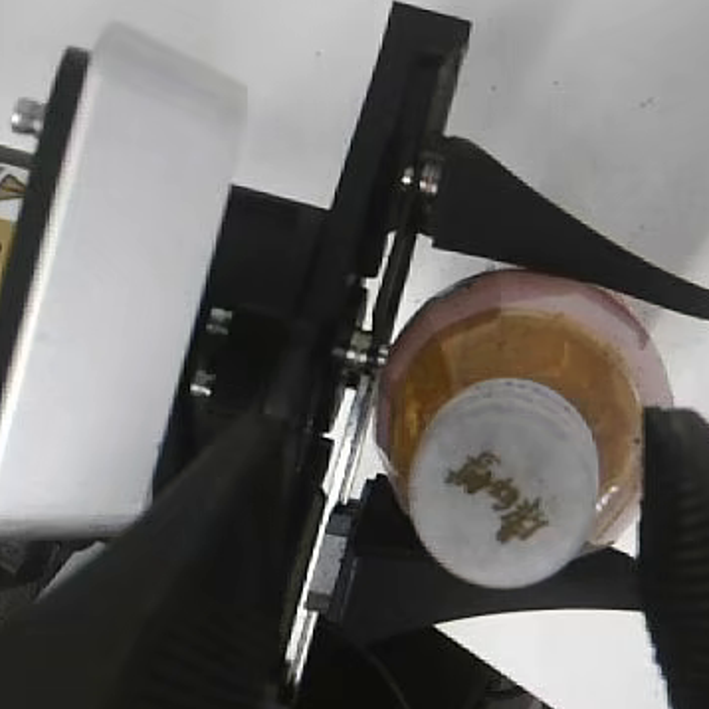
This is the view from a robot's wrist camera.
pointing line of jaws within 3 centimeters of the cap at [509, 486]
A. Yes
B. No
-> A
